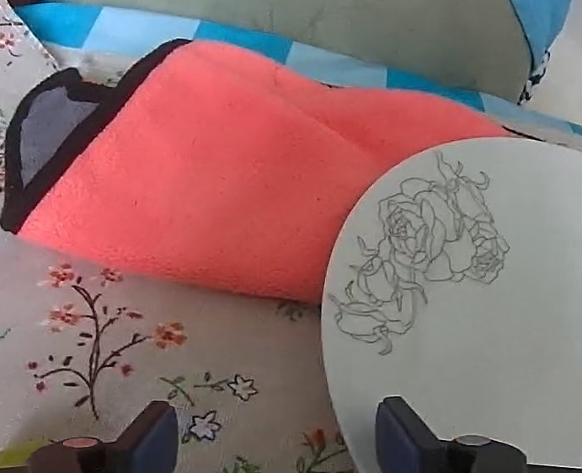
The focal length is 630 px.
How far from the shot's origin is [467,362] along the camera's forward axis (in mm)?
197

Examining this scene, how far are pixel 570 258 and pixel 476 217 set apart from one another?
0.138ft

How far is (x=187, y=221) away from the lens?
0.211 meters

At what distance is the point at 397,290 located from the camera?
0.205 meters

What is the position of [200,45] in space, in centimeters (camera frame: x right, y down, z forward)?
(-4.0, -8.4, 26.8)

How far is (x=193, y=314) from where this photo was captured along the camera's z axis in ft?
0.685

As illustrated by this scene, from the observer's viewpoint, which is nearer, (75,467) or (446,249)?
(75,467)

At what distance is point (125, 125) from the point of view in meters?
0.216

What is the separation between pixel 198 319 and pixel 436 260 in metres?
0.086

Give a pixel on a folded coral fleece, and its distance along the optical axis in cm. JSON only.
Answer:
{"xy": [229, 196], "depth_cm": 21.8}

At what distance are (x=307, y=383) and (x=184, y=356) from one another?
40 mm

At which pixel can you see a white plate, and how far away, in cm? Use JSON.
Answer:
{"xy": [557, 288], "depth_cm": 22.4}

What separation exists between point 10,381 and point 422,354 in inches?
5.14

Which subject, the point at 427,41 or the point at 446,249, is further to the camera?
the point at 427,41

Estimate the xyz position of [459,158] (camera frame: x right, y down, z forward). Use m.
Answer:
(0.067, -0.032, 0.245)

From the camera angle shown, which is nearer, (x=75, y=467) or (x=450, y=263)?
(x=75, y=467)

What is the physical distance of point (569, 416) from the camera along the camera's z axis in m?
0.190

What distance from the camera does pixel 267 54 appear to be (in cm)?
34.2

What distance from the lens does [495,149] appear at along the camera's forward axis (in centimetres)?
25.1
